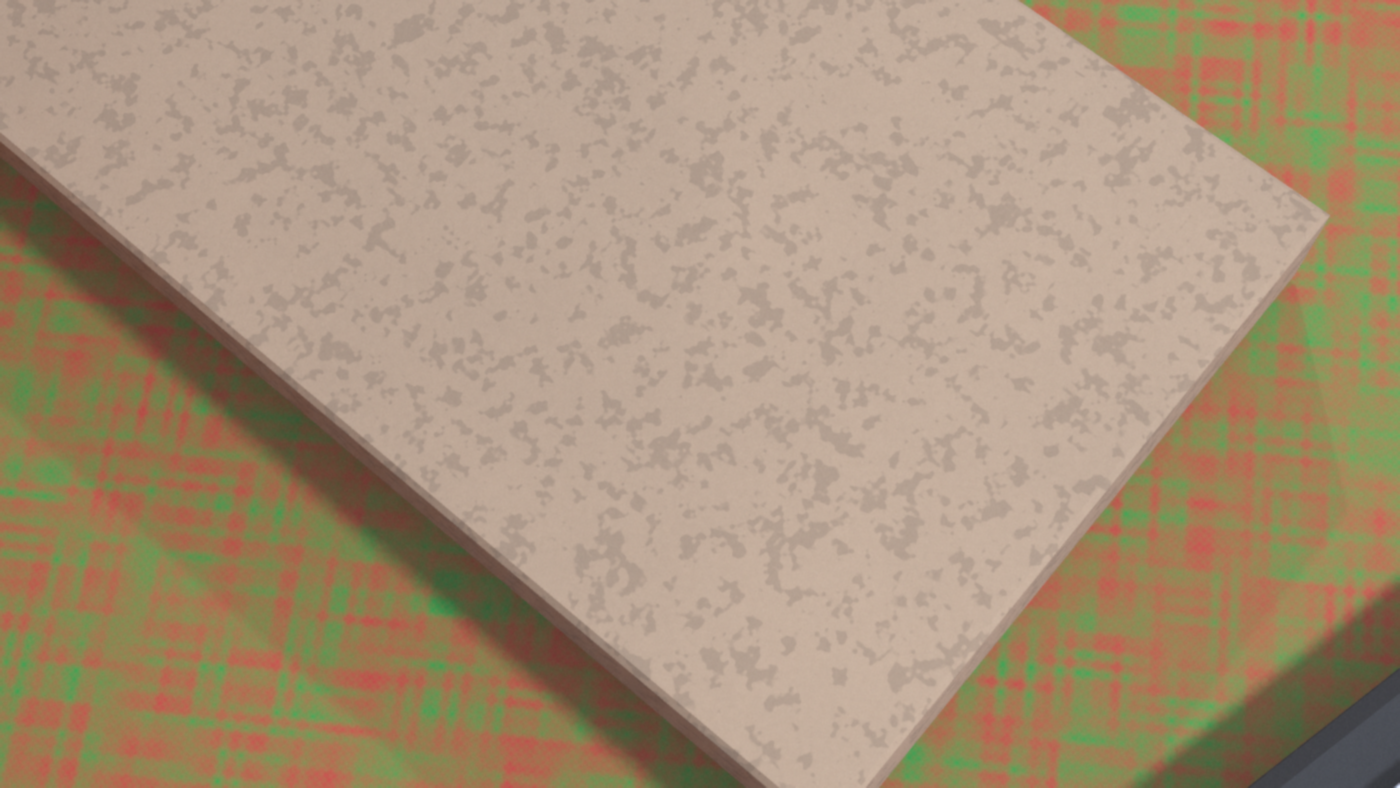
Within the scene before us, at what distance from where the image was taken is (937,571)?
230 mm

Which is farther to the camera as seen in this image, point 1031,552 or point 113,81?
point 113,81

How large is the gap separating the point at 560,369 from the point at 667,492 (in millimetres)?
20

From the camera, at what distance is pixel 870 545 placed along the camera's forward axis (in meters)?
0.232

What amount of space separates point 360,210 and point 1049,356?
3.39 inches

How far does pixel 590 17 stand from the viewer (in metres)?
0.256

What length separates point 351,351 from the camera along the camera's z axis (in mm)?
243

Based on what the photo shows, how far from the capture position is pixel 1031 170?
24.6 centimetres

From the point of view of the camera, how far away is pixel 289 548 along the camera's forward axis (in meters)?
0.257

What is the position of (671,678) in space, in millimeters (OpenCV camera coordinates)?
(-3, 32, 228)

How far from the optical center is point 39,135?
0.255 metres

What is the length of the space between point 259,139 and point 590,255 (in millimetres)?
45

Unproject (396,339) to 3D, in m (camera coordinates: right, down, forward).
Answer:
(-0.037, -0.007, 0.243)

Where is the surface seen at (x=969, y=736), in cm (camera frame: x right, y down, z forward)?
(3.3, 4.2, 24.4)

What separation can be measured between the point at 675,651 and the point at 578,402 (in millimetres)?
32

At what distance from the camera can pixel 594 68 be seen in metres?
0.253

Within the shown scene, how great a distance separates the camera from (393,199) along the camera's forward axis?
0.817 ft

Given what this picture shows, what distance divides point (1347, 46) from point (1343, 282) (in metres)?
0.034

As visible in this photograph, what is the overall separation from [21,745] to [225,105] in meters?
0.084
